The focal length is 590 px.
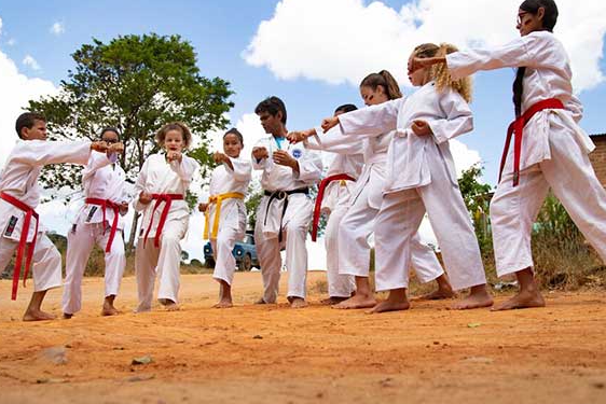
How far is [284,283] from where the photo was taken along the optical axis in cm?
1488

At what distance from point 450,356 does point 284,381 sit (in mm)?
829

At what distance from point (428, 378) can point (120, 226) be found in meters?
5.25

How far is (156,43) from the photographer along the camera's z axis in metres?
22.2

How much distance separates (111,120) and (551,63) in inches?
747

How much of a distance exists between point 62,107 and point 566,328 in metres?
21.0

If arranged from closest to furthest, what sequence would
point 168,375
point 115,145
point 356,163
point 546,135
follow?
1. point 168,375
2. point 546,135
3. point 115,145
4. point 356,163

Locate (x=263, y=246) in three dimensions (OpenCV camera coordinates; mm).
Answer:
(-461, 515, 6932)

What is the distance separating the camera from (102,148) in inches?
211

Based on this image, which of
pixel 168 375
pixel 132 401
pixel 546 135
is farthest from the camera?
pixel 546 135

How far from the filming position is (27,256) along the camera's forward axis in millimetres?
5781

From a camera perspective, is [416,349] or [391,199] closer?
[416,349]

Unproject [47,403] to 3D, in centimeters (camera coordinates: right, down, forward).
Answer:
(-76, 60, 180)

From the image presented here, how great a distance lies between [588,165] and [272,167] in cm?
349

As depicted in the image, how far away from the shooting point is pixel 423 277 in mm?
6095

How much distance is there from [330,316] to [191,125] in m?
18.6

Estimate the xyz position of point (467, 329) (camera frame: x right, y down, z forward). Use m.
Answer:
(0.95, 0.73, 3.42)

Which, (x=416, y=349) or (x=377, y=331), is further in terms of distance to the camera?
(x=377, y=331)

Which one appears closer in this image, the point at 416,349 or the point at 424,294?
the point at 416,349

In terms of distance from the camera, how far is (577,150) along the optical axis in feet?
13.9

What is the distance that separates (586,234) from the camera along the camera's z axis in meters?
4.31

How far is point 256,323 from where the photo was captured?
4248mm

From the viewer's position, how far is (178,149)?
21.6ft
